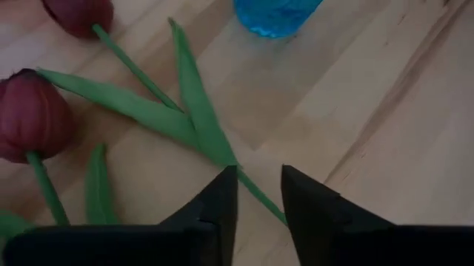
Which side of the stem near (101,32) do I nudge, right or left, so it ends up farther from the middle of the image?
right

If you swept your eyes up from the bottom edge of the picture, which of the stem near (101,32) or the leaf near (99,205) would you come to first?
the leaf

